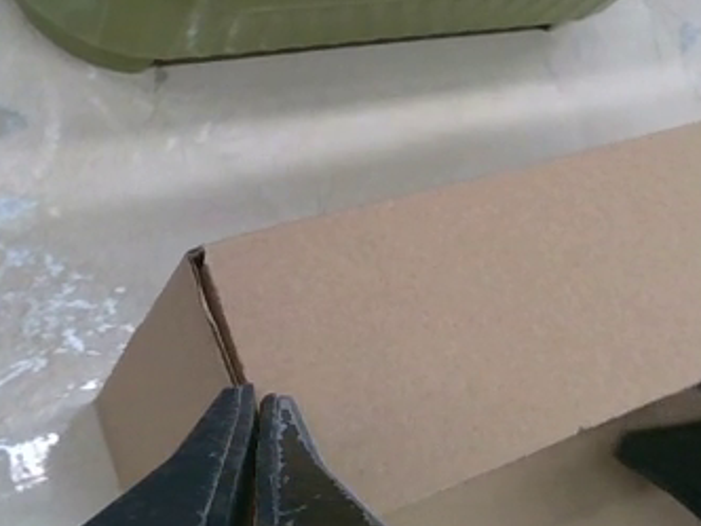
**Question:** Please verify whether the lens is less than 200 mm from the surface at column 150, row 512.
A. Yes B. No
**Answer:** A

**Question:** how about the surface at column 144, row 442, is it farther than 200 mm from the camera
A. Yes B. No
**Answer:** A

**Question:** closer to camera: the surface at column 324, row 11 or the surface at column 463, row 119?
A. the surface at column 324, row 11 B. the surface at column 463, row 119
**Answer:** A

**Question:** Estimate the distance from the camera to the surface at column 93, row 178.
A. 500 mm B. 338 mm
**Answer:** B

